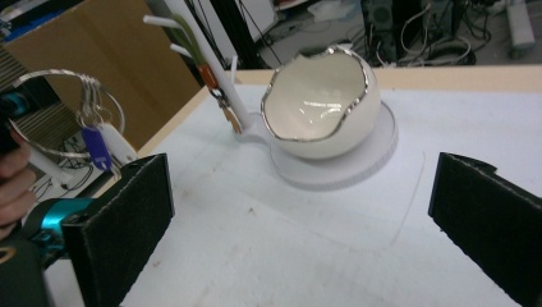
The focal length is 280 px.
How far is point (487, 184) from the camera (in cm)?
7.1
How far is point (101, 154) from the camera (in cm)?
26.6
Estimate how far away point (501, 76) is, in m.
0.361
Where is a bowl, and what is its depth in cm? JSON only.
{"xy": [321, 100], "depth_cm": 37.0}
